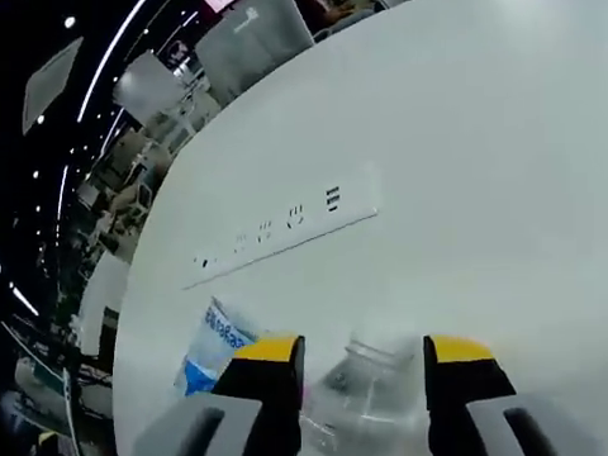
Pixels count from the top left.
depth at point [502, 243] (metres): 0.136
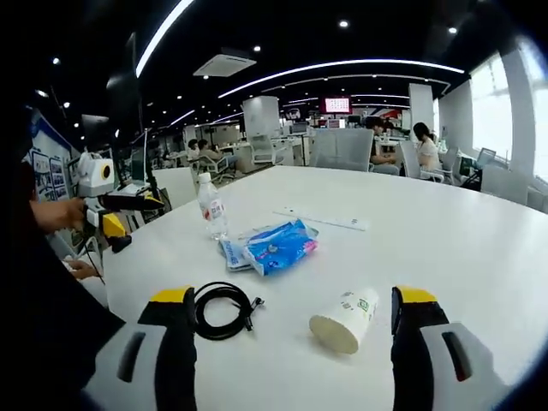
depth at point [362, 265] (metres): 0.336
